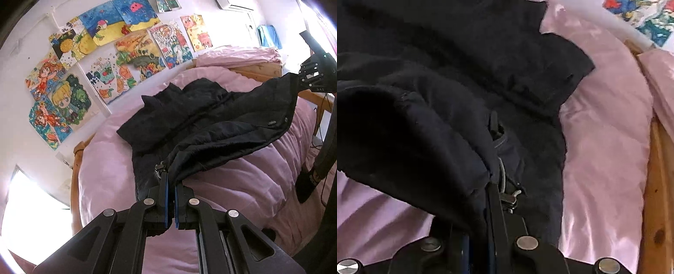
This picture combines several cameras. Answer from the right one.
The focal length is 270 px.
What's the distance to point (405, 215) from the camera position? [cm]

24.1 cm

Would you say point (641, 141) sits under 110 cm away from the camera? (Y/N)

Y

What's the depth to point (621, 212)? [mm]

366 mm

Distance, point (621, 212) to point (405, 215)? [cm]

30.4 cm

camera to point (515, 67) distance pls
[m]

0.418 m

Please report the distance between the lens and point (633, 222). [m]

0.363 m

